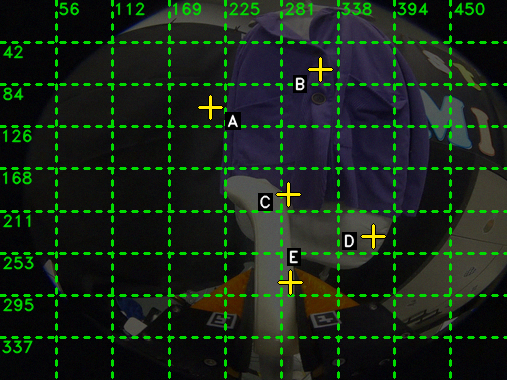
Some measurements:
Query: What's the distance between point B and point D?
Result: 0.324 m
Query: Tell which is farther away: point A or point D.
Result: point A
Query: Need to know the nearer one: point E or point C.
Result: point E
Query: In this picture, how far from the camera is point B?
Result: 0.197 m
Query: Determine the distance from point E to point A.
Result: 0.940 m
